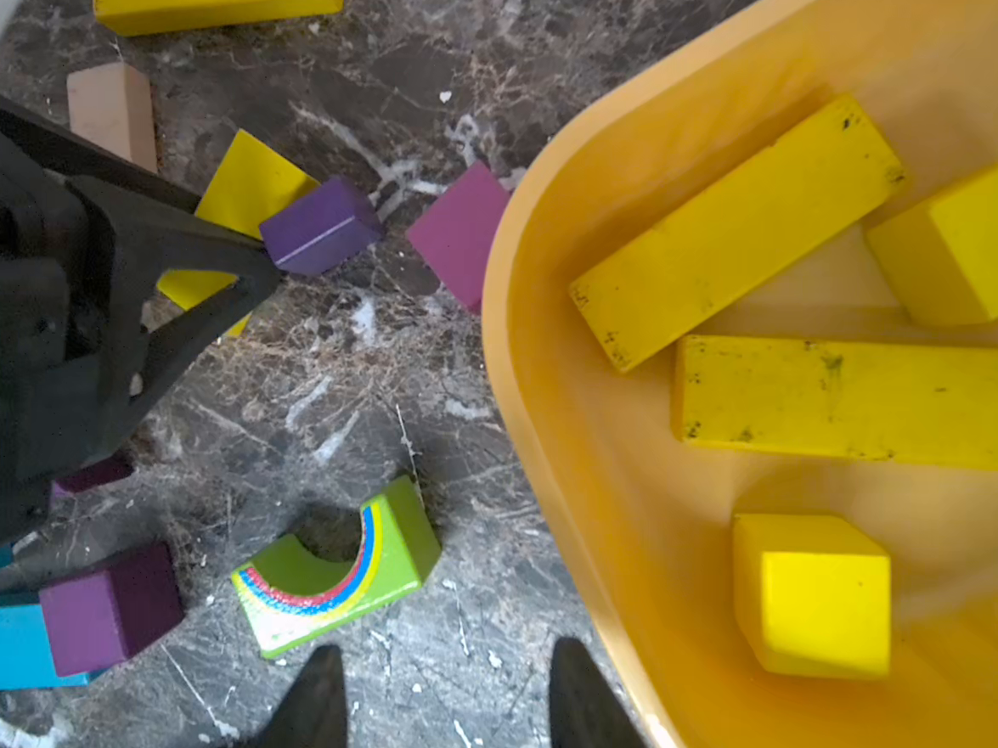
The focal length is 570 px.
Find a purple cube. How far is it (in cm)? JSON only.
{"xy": [324, 225], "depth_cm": 17.4}
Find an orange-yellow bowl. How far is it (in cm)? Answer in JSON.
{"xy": [517, 371], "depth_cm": 12.8}
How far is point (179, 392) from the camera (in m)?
0.217
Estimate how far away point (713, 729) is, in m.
0.133
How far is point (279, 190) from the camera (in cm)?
19.3
